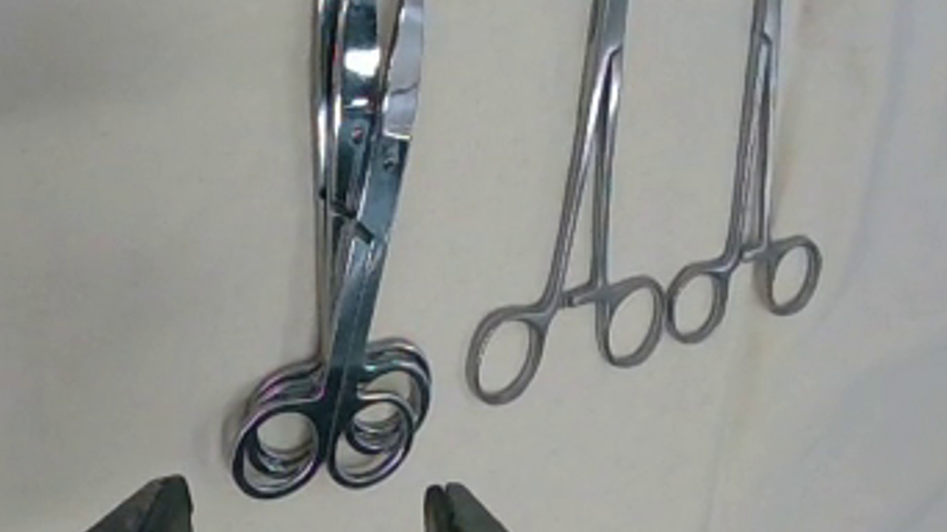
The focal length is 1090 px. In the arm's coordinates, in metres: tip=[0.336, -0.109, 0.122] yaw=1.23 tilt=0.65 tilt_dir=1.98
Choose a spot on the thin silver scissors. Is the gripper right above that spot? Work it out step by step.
Thin silver scissors: at (350, 422)
Where the gripper would land: (90, 265)
Error right in the picture: about 0.062 m
Error up in the picture: about -0.053 m
Picture right, in the arm's axes = (cos(yaw), sin(yaw)) = (cos(1.23), sin(1.23)) = (0.334, 0.942)
Picture up, in the arm's axes = (-sin(yaw), cos(yaw)) = (-0.942, 0.334)
Move = error right * picture right + error up * picture up = 0.062 * (0.334, 0.942) + (-0.053) * (-0.942, 0.334) = (0.071, 0.041) m
Target = tip + move = (0.336, -0.109) + (0.071, 0.041) = (0.407, -0.068) m
Distance to move = sqrt(0.071^2 + 0.041^2) = 0.082 m
Lined up (within 0.02 m)? 0.082 >= 0.02, so no
